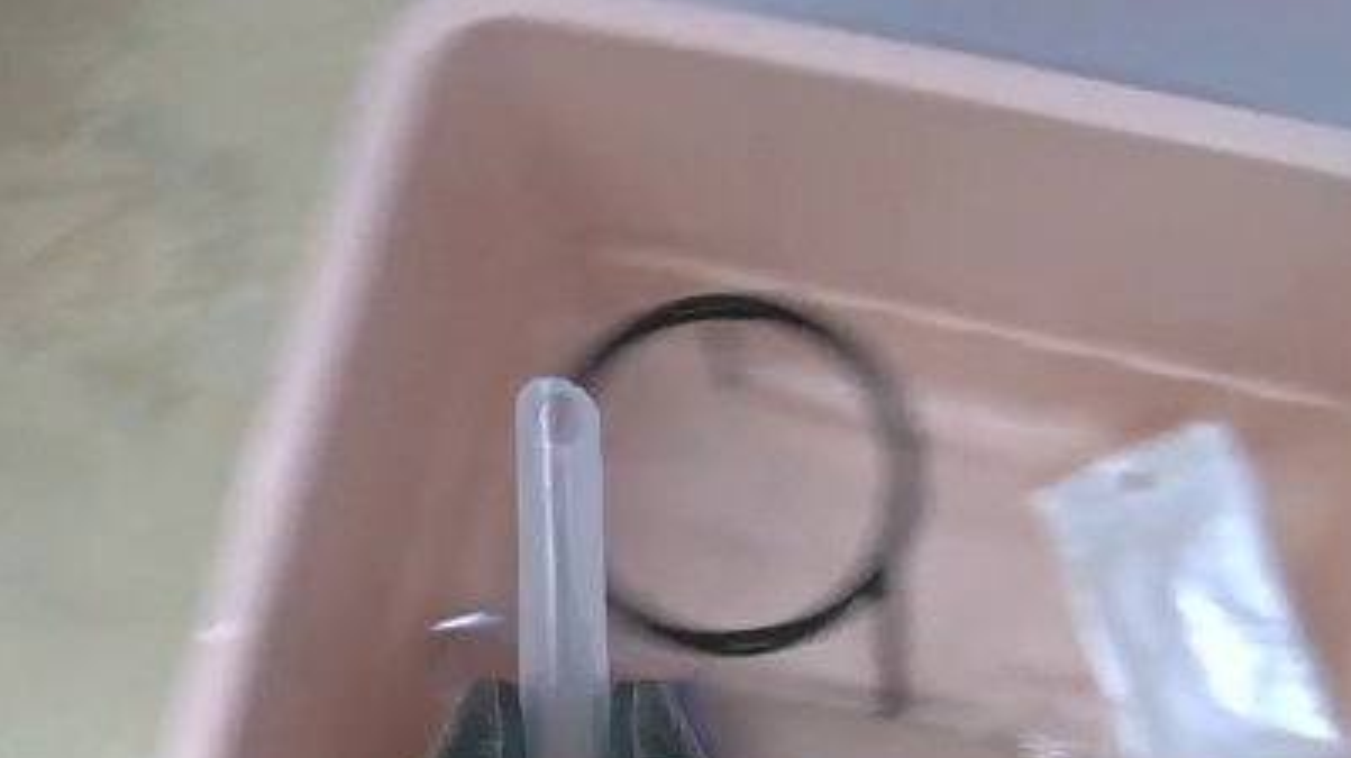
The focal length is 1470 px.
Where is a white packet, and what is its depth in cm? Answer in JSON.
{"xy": [1180, 594], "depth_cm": 41.6}
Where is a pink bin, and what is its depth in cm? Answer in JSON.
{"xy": [1120, 264], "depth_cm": 36.6}
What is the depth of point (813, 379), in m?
0.447
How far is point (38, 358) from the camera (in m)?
0.468
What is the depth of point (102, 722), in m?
0.441
